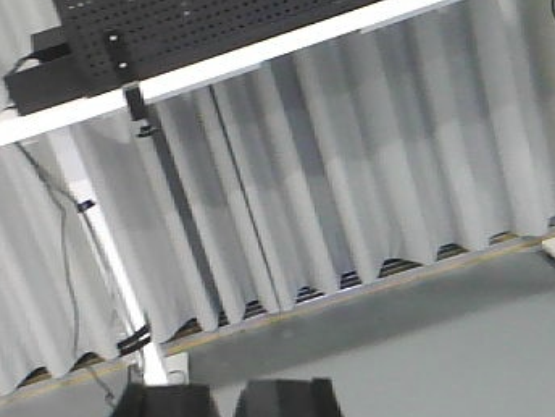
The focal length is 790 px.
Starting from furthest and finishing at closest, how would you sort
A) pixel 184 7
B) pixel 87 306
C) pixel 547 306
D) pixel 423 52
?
pixel 87 306
pixel 423 52
pixel 547 306
pixel 184 7

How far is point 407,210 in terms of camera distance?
84.57 inches

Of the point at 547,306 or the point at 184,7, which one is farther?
the point at 547,306

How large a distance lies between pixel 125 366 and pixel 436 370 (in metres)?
0.871

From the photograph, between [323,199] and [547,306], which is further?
[323,199]

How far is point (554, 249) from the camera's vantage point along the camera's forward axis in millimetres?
2105

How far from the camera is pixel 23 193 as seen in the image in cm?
205.3

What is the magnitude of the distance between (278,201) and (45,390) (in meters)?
0.830

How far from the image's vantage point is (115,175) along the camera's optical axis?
205.1 centimetres

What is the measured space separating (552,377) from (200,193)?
3.073 ft

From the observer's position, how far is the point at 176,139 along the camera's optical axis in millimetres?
2001

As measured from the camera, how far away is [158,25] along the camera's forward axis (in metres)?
1.277

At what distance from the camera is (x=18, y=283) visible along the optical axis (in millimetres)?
2063

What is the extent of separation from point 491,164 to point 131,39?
1203 millimetres

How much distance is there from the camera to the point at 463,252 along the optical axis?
2206mm

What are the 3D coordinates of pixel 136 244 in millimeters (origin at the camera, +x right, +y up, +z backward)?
(-378, -97, -2112)

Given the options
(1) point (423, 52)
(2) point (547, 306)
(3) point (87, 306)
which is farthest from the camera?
(3) point (87, 306)

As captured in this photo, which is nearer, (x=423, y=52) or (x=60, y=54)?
(x=60, y=54)

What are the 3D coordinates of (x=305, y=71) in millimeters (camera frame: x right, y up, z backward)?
(70, 338, -1994)

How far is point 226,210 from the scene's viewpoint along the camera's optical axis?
6.886 ft

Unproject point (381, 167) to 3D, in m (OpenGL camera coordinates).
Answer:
(0.274, 0.108, -2.123)

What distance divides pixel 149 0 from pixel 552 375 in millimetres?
1080

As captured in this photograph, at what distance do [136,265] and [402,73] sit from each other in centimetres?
85.9
